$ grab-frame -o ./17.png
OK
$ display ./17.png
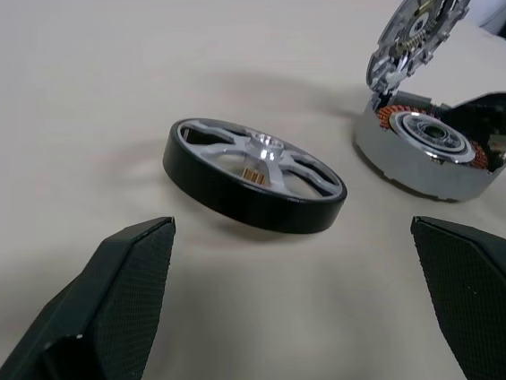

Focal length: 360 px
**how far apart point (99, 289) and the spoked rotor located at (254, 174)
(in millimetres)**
Around 91 mm.

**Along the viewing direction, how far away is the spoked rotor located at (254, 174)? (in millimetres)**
The depth is 147 mm.

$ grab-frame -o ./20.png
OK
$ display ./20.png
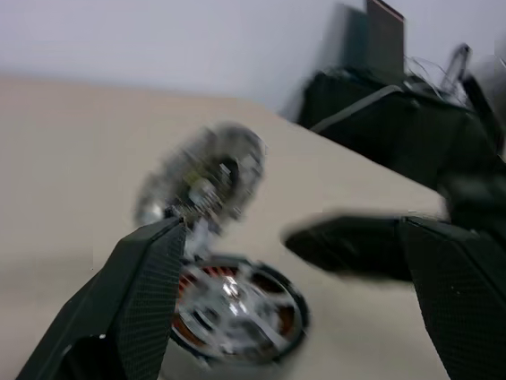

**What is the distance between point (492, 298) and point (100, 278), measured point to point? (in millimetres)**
Roughly 73 mm.

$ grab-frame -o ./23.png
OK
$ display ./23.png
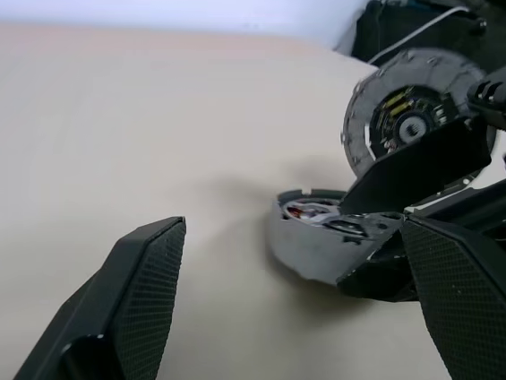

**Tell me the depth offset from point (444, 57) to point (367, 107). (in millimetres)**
26 mm more distance.

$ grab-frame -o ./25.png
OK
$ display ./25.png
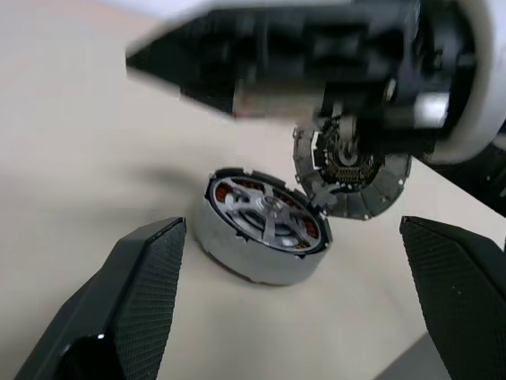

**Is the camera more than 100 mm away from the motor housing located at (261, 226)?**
Yes.

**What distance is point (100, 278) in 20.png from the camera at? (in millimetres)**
Point (100, 278) in 20.png sits about 69 mm away.

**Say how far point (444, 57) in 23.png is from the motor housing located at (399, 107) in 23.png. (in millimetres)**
Looks like 28 mm.

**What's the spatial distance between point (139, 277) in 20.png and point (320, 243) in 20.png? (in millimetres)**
It comes to 112 mm.

